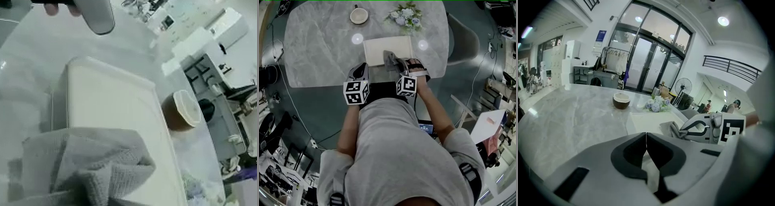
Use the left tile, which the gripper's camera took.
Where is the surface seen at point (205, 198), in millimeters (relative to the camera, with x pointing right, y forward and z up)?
(155, 241, -175)

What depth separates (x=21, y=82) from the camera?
0.182 m

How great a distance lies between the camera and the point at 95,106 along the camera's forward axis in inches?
6.19

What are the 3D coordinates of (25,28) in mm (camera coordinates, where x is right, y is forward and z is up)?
(-198, 245, 160)

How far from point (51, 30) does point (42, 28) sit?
0.020 metres

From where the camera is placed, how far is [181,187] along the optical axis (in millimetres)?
173

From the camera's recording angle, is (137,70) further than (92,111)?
Yes

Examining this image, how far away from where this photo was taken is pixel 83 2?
0.376 feet

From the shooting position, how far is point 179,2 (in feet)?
13.772

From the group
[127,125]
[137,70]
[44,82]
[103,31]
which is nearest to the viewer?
[103,31]

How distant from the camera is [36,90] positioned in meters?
0.193

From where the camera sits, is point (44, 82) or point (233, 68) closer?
point (44, 82)

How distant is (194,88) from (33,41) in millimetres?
3013

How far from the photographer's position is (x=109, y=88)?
0.186m

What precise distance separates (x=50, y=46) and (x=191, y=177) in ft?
1.306

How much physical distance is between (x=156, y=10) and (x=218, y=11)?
8.463 feet

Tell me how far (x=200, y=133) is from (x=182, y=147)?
166 millimetres

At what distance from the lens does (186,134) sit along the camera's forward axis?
1.372 feet

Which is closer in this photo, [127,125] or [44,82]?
[127,125]

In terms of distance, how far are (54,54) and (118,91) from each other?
6.19 inches

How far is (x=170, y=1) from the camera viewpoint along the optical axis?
4.299m

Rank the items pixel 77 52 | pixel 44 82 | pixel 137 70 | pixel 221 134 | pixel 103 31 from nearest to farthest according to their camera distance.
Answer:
pixel 103 31 → pixel 44 82 → pixel 77 52 → pixel 137 70 → pixel 221 134

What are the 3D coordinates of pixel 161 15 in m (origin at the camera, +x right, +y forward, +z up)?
(1.085, 4.382, 2.700)
